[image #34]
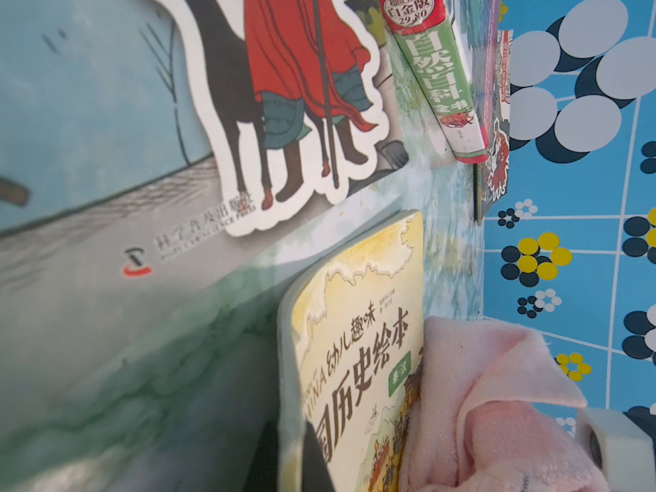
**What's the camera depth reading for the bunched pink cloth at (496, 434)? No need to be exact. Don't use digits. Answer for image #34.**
Twenty centimetres.

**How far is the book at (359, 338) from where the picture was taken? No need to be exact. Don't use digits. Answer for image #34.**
Fifteen centimetres.

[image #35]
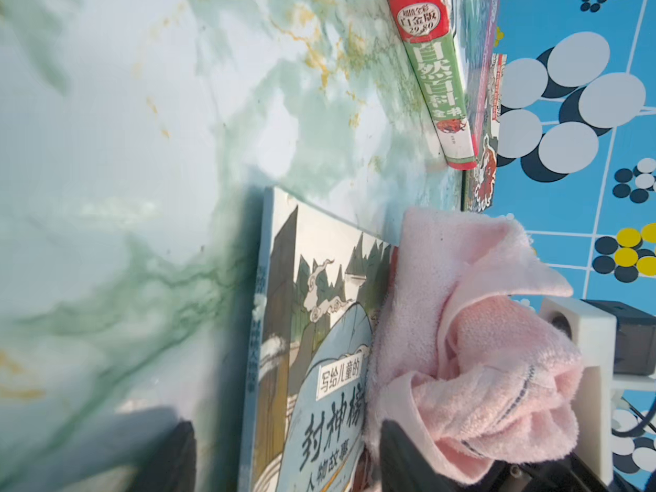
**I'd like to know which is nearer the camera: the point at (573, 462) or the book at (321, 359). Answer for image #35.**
The book at (321, 359).

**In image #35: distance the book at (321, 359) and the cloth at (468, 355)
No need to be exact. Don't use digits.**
Eight centimetres.

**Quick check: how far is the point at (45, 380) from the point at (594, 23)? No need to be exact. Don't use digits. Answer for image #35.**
Eighty-one centimetres.

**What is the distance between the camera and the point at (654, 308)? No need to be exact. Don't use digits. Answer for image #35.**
Sixty-two centimetres.

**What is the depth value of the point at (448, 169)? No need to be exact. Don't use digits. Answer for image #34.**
Thirty-four centimetres.

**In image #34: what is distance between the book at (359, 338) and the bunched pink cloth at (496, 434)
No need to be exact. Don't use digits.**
Eleven centimetres.

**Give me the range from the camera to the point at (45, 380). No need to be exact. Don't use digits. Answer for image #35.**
Six centimetres.

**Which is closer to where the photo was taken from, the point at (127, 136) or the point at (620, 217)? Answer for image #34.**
The point at (127, 136).

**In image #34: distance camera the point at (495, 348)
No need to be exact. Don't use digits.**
Twenty-three centimetres.

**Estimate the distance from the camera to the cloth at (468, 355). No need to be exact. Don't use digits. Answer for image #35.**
Nineteen centimetres.

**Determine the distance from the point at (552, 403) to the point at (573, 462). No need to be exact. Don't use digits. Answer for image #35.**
Five centimetres.

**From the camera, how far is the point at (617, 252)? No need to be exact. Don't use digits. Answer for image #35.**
Sixty-three centimetres.

